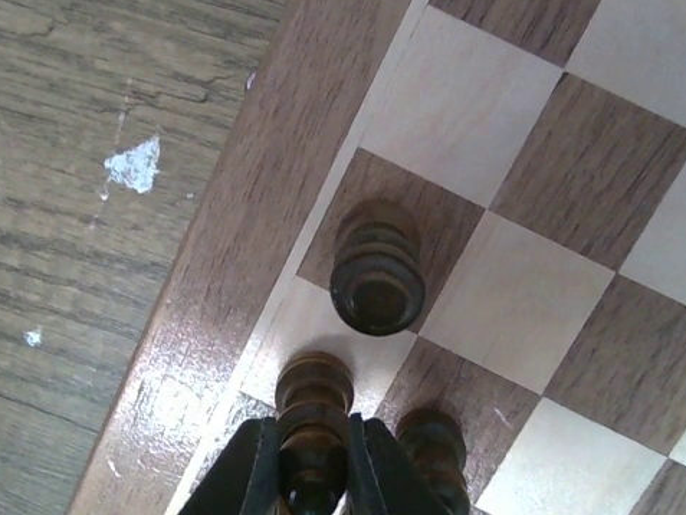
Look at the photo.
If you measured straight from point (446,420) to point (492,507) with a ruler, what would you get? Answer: about 25mm
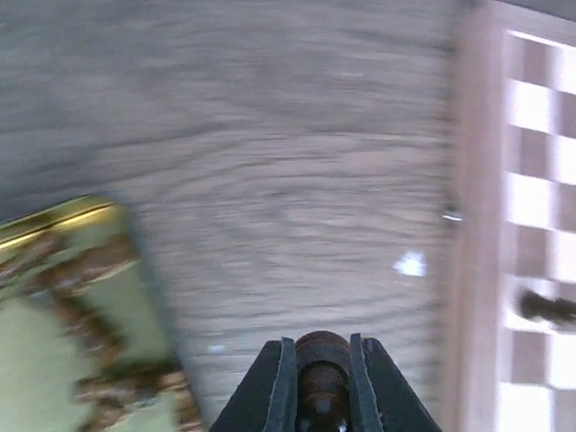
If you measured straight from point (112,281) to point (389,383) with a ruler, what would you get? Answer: about 203mm
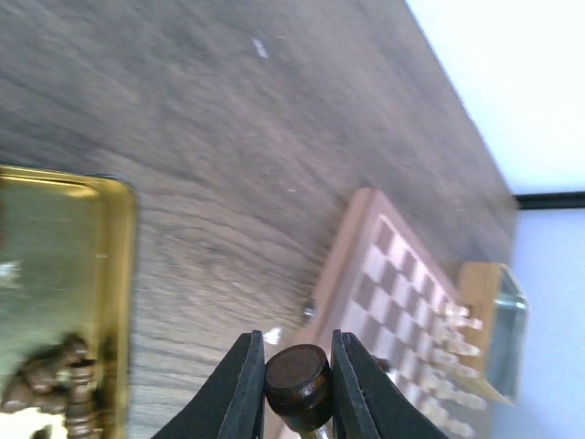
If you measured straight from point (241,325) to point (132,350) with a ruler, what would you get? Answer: about 82mm
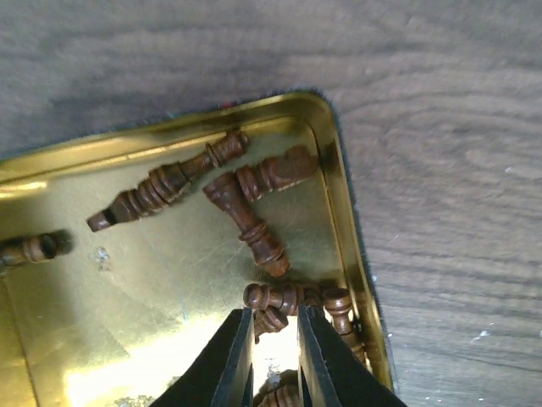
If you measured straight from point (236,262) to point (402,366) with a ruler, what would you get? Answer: about 106mm
